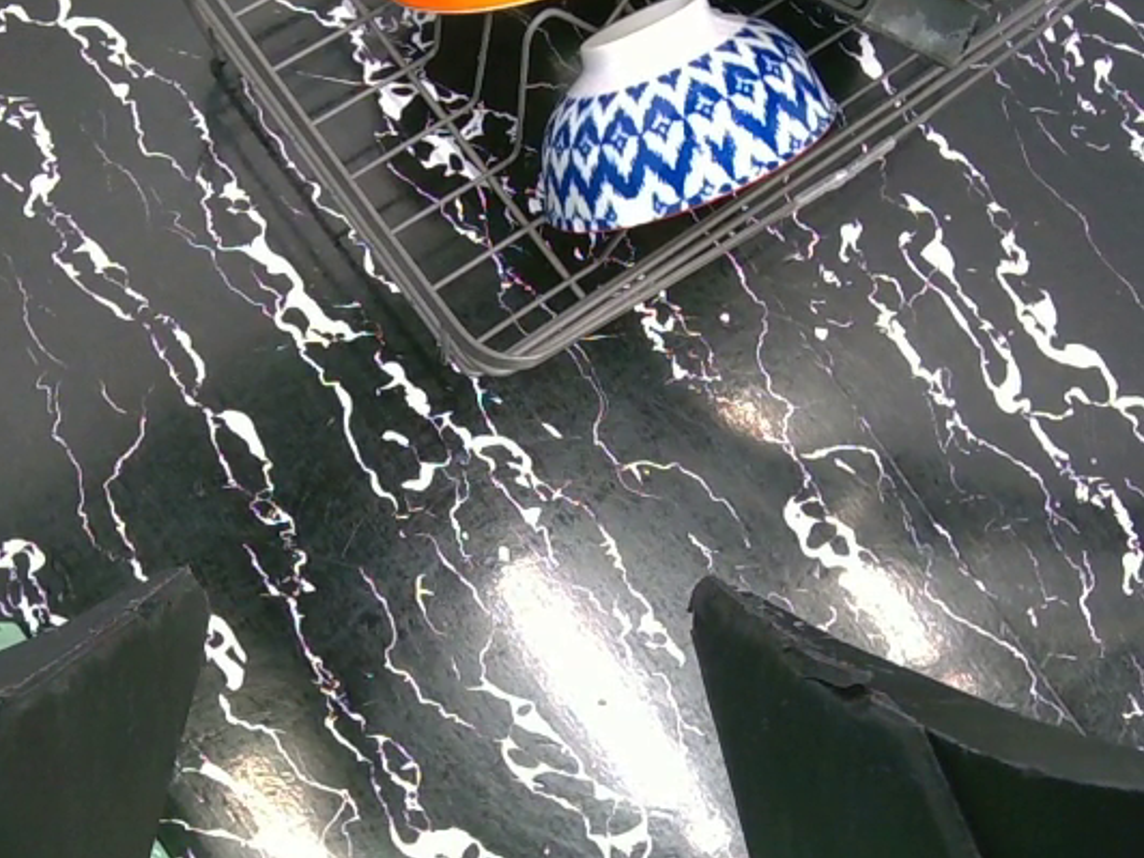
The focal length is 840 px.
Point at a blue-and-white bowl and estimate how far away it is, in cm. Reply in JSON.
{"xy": [691, 102], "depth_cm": 28.6}
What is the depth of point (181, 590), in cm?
13.4
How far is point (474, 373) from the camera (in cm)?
37.0
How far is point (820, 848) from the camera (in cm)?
10.1
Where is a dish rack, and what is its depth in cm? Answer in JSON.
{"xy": [405, 112], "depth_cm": 39.1}
